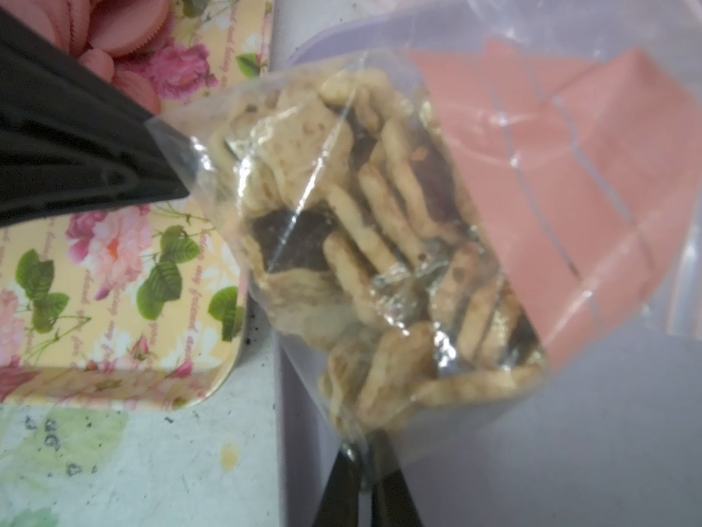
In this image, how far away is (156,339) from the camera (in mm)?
120

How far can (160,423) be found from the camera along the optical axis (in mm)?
113

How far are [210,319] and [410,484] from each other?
0.090 metres

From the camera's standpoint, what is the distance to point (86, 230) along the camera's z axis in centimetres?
13.4

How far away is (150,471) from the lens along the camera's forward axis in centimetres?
11.1

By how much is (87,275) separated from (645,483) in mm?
212

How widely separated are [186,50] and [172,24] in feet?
0.057

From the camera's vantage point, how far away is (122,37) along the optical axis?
5.81 inches

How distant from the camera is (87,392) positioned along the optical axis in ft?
0.381

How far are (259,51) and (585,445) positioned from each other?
19.1cm

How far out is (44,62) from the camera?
6.6 centimetres

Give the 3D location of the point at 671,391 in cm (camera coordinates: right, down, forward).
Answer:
(9.9, 3.7, 8.5)

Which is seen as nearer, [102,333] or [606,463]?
[606,463]

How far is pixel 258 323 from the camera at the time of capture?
0.374 ft

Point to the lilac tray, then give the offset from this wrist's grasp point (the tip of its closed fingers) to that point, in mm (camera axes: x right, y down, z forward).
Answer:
(633,433), offset (81, -6, -9)

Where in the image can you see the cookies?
[361,236]

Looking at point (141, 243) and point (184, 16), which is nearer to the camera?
point (141, 243)

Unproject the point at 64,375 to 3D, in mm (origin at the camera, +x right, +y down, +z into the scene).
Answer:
(-115, 42, 122)
